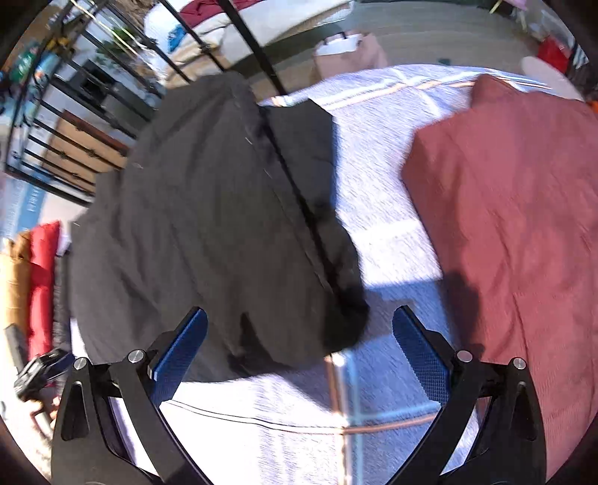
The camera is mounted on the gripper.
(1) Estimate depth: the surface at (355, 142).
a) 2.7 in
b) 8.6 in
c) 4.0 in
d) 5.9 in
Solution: b) 8.6 in
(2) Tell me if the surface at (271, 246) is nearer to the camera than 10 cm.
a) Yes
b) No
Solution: b) No
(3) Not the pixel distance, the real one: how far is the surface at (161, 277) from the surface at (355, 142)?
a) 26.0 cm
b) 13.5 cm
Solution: a) 26.0 cm
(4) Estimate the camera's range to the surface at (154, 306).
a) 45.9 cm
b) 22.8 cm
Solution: b) 22.8 cm
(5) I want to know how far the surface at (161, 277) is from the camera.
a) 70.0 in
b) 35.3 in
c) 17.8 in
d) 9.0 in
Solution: d) 9.0 in
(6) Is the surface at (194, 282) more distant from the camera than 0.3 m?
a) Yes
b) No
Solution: b) No
